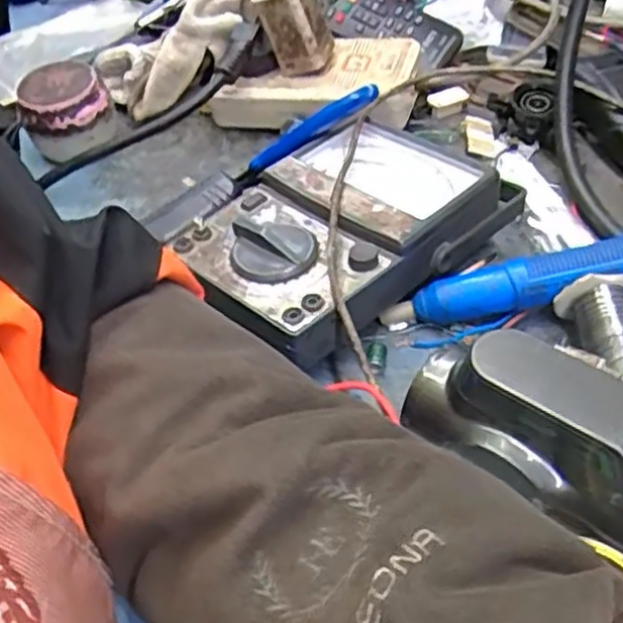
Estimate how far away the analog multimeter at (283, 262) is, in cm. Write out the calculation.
Edge pixels: (235, 321), (473, 160)
True span ≈ 16.8 cm
Span in the image = √((473 − 235)² + (321 − 160)²) = 287 px
Focal length ≈ 750 px
Depth = focal length × true span ÷ span in the image = 750 × 16.8 ÷ 287 = 43.9 cm
